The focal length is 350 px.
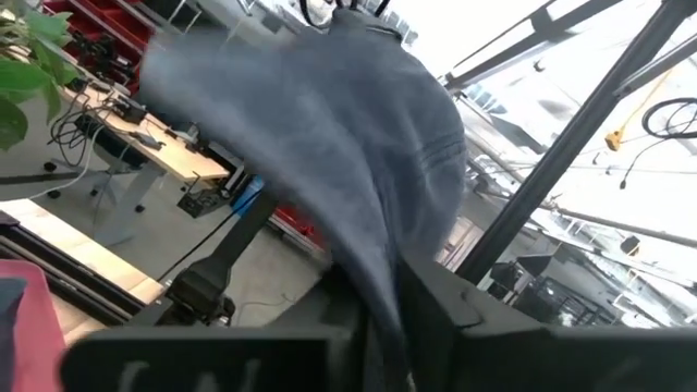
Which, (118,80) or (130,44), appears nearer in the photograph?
(118,80)

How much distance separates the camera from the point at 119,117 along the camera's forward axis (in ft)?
6.153

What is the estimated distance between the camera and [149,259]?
7.919 ft

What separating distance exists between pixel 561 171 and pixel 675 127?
80.01 inches

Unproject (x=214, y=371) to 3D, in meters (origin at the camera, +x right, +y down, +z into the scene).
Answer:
(-0.013, 0.017, 0.034)

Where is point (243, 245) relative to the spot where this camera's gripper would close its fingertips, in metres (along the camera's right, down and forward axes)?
(-0.194, 0.060, 0.491)

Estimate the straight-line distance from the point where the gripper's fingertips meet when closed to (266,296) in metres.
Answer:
3.181

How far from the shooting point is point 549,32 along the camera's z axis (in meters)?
1.724

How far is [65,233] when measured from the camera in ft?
2.266

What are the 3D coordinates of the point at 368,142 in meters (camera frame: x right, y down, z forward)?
(0.005, -0.016, 0.101)

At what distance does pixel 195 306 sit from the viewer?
1.914 ft

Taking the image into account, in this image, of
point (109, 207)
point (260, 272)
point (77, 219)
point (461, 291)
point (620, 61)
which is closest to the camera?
point (461, 291)

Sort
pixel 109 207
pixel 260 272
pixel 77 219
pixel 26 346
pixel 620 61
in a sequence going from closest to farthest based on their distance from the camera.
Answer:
pixel 26 346 → pixel 620 61 → pixel 77 219 → pixel 109 207 → pixel 260 272

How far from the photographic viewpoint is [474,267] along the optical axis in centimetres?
61.4

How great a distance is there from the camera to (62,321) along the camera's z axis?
52.6 cm

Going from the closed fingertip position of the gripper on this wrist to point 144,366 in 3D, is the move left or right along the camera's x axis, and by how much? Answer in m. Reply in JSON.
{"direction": "left", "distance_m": 0.030}

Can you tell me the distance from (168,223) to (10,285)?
9.199 feet

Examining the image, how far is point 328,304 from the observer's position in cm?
6.6

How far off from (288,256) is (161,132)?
230.0 centimetres

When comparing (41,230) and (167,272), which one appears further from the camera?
(167,272)

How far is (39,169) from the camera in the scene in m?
2.360

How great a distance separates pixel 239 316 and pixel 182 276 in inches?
88.47

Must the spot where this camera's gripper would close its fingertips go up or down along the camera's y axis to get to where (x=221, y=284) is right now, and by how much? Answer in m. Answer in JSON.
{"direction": "down", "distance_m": 0.123}

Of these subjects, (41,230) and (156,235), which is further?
(156,235)

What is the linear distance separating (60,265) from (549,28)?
6.790ft

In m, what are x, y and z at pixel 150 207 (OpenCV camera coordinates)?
(-1.749, 0.072, 3.054)

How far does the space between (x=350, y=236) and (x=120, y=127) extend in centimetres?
205.4
